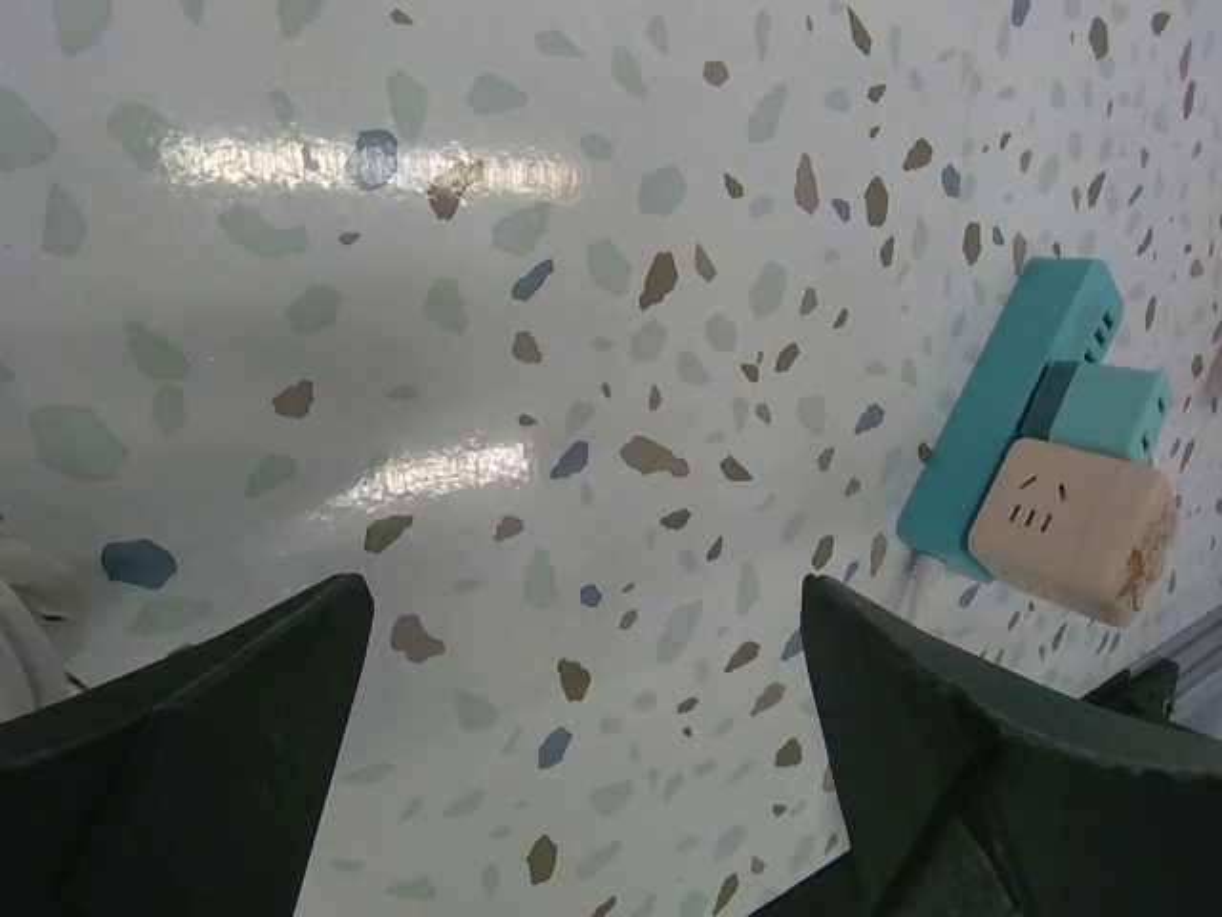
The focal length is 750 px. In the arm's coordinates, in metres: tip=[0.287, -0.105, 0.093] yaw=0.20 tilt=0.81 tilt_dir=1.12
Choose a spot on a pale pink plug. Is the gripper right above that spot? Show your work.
Pale pink plug: at (1066, 533)
Going straight down, the gripper lands at: (437, 492)
Error right in the image ≈ 0.230 m
Error up in the image ≈ -0.033 m
Image right, in the arm's axes = (cos(yaw), sin(yaw)) = (cos(0.20), sin(0.20)) = (0.980, 0.199)
Image up, in the arm's axes = (-sin(yaw), cos(yaw)) = (-0.199, 0.980)
Move = error right × image right + error up × image up = 0.230 × (0.980, 0.199) + (-0.033) × (-0.199, 0.980) = (0.232, 0.013) m
New position = tip + move = (0.287, -0.105) + (0.232, 0.013) = (0.519, -0.092) m
Length of the move = √(0.232² + 0.013²) = 0.232 m
Lined up (within 0.02 m)? 0.232 ≥ 0.02, so no
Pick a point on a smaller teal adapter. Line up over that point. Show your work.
Smaller teal adapter: at (1112, 413)
Going straight down, the gripper lands at: (437, 492)
Error right in the image ≈ 0.265 m
Error up in the image ≈ 0.010 m
Image right, in the arm's axes = (cos(yaw), sin(yaw)) = (cos(0.20), sin(0.20)) = (0.980, 0.199)
Image up, in the arm's axes = (-sin(yaw), cos(yaw)) = (-0.199, 0.980)
Move = error right × image right + error up × image up = 0.265 × (0.980, 0.199) + 0.010 × (-0.199, 0.980) = (0.258, 0.063) m
New position = tip + move = (0.287, -0.105) + (0.258, 0.063) = (0.545, -0.042) m
Length of the move = √(0.258² + 0.063²) = 0.266 m
Lined up before the move (within 0.02 m)? 0.266 ≥ 0.02, so no
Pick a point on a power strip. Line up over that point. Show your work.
Power strip: at (1001, 413)
Going straight down, the gripper lands at: (437, 492)
Error right in the image ≈ 0.257 m
Error up in the image ≈ 0.005 m
Image right, in the arm's axes = (cos(yaw), sin(yaw)) = (cos(0.20), sin(0.20)) = (0.980, 0.199)
Image up, in the arm's axes = (-sin(yaw), cos(yaw)) = (-0.199, 0.980)
Move = error right × image right + error up × image up = 0.257 × (0.980, 0.199) + 0.005 × (-0.199, 0.980) = (0.251, 0.056) m
New position = tip + move = (0.287, -0.105) + (0.251, 0.056) = (0.538, -0.049) m
Length of the move = √(0.251² + 0.056²) = 0.257 m
Lined up before the move (within 0.02 m)? 0.257 ≥ 0.02, so no
